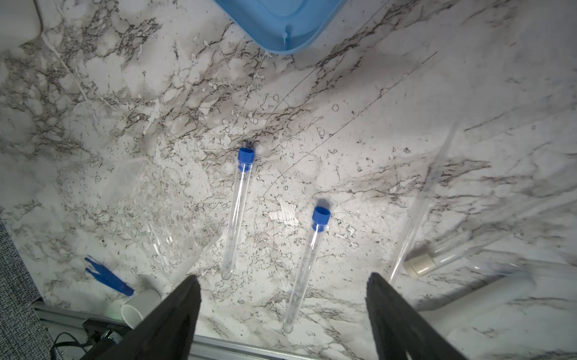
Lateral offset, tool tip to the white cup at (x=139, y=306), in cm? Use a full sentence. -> The lateral offset of the white cup at (x=139, y=306) from the gripper fingertips is 19.8 cm to the left.
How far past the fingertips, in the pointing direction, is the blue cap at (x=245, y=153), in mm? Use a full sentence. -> The blue cap at (x=245, y=153) lies ahead of the gripper tips, along the gripper axis, by 118 mm.
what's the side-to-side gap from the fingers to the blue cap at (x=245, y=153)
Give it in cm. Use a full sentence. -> The lateral offset of the blue cap at (x=245, y=153) from the gripper fingertips is 3.1 cm to the left.
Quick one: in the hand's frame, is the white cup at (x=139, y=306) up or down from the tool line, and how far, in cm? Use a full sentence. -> The up/down move of the end effector in its own frame that lines it up with the white cup at (x=139, y=306) is 20.1 cm down.
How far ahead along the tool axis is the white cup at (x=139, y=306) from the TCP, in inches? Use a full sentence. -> Only counting the approach direction, the white cup at (x=139, y=306) is forward of the fingertip plane by 4.6 in.
